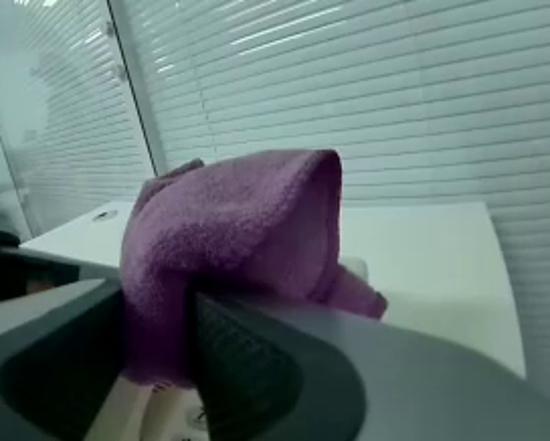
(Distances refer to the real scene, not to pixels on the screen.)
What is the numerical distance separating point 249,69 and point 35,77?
0.81 m

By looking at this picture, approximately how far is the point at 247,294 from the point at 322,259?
0.126ft

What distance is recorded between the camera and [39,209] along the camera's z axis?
111.9cm

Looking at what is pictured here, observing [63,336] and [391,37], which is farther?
[391,37]

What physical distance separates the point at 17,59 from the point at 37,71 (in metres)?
0.18

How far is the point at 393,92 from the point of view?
0.43 metres

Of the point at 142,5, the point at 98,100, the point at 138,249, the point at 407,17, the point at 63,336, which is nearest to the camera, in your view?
the point at 63,336

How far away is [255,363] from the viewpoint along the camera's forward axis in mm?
81

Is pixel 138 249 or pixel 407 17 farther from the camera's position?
pixel 407 17

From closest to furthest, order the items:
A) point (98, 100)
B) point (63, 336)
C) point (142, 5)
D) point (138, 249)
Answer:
point (63, 336) → point (138, 249) → point (142, 5) → point (98, 100)

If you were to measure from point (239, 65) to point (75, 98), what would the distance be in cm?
53.3

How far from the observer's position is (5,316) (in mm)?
60

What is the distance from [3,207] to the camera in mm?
1446

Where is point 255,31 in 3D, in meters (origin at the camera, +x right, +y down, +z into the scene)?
(-0.013, -0.307, 0.452)

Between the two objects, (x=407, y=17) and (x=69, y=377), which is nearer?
(x=69, y=377)

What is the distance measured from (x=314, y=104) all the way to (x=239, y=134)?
15.5 centimetres

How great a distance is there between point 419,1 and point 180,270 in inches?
18.09

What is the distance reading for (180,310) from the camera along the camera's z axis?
0.10 metres

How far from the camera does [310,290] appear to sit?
0.13 m

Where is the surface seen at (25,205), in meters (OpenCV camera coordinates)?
(-1.210, -0.001, 1.197)

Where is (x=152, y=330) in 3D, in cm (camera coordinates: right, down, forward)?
(-3.8, 3.9, 10.0)

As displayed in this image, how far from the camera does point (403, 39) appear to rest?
15.46 inches

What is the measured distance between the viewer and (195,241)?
95 millimetres
